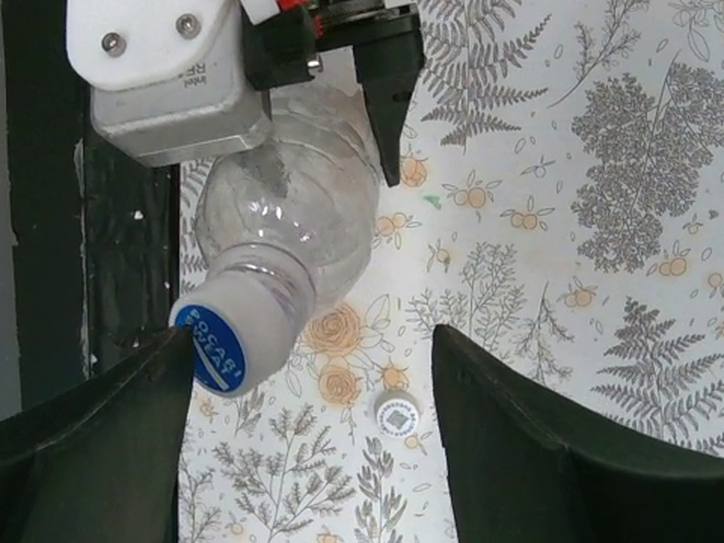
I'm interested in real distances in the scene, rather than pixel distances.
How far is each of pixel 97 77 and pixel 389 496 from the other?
361mm

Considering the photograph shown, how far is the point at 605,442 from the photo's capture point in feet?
0.262

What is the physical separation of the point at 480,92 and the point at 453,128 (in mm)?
27

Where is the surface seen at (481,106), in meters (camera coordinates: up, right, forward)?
(0.103, 0.074, 0.374)

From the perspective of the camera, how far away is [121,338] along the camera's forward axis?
1.376 ft

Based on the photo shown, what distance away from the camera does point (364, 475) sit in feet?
1.389

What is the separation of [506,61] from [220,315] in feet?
0.954

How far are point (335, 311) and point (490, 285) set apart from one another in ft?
0.340

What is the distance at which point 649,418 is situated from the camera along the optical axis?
40.4 cm

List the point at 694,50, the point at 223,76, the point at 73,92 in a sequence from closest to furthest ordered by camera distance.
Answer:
1. the point at 223,76
2. the point at 694,50
3. the point at 73,92

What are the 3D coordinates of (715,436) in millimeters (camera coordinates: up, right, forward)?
(-108, 231, 403)

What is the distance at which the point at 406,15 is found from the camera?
0.193m

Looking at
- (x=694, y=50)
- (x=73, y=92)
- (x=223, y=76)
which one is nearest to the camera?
(x=223, y=76)

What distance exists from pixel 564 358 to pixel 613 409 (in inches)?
1.88

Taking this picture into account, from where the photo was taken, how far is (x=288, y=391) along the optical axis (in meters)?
0.415

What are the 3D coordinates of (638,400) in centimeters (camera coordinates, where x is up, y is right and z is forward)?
(-8.5, 18.1, 40.2)

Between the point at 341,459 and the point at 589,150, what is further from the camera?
the point at 341,459

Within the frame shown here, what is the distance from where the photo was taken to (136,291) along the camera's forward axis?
413 millimetres

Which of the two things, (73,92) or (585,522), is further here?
(73,92)

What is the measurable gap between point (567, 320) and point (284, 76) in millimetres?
299

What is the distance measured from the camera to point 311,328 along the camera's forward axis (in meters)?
0.407

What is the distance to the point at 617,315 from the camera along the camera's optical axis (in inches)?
15.47

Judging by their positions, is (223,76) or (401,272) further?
(401,272)
